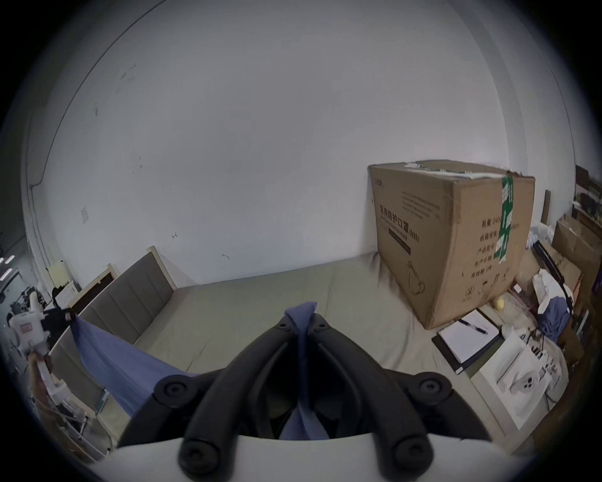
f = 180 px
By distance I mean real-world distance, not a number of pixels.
| measured distance pixel (322,307) to pixel (226,233) | 68.9 cm |
| pixel (279,331) distance from lens | 8.9 cm |
| pixel (188,225) camera depth | 98.6 cm |
| pixel (283,204) distance from viewpoint | 92.8 cm |
| camera depth of pixel (226,233) | 100.3 cm |
| depth reading for pixel (273,266) | 108.4 cm |
| pixel (283,204) to pixel (425,137) dist | 89.0 cm |
| pixel (425,137) distance from viewpoint | 71.9 cm |
